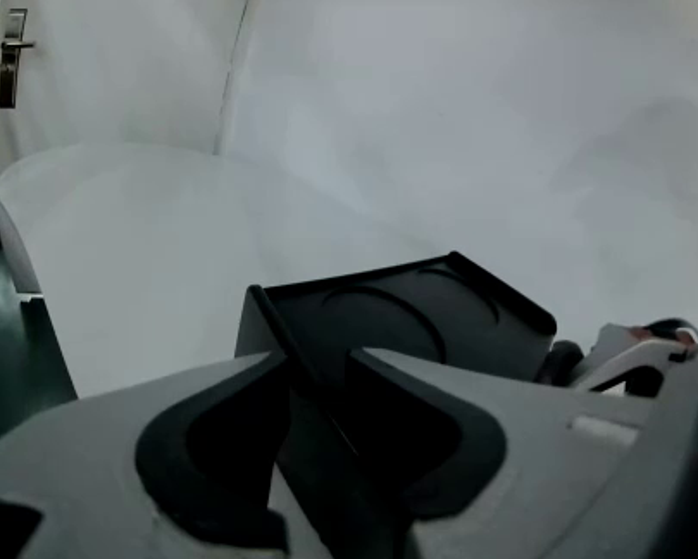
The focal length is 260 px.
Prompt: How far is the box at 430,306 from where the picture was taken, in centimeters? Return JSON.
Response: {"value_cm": 19.7}

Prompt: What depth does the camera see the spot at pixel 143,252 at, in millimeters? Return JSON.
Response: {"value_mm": 254}

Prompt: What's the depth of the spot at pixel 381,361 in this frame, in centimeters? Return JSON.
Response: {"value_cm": 10.3}

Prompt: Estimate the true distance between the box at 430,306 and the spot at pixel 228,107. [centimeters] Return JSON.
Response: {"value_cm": 94.4}

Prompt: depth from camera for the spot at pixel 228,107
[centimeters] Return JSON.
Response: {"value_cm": 72.4}

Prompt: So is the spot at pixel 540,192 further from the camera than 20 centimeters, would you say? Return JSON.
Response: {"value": true}

